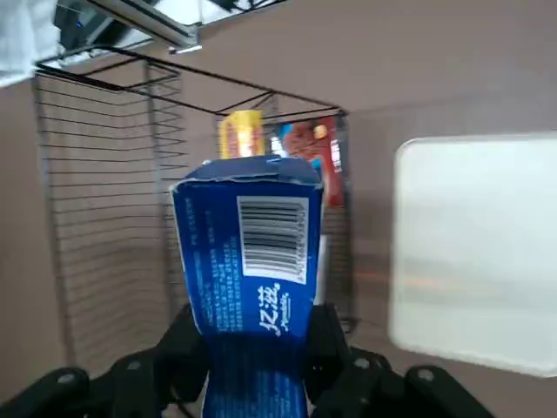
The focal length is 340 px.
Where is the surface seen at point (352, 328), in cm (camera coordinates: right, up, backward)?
(13.8, -22.6, -65.3)

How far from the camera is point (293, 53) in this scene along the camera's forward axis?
65.1 centimetres

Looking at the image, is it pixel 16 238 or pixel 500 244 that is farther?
pixel 16 238

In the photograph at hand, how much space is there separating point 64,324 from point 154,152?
609 millimetres

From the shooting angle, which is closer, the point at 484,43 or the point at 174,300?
the point at 484,43

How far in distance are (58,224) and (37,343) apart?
41.6 cm

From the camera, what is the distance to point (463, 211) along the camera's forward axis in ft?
1.83

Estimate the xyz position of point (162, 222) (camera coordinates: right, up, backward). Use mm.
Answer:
(-289, -24, -818)

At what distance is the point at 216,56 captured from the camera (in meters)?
0.72

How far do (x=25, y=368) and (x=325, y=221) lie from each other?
114.9cm

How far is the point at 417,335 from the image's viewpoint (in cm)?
60.5

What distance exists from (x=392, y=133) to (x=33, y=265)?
111.0cm

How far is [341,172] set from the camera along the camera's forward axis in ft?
2.05

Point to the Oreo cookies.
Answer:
(250, 282)

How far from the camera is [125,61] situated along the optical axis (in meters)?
0.75

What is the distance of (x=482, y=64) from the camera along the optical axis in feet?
1.74

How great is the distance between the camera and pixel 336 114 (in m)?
0.62

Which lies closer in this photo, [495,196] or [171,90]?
[495,196]
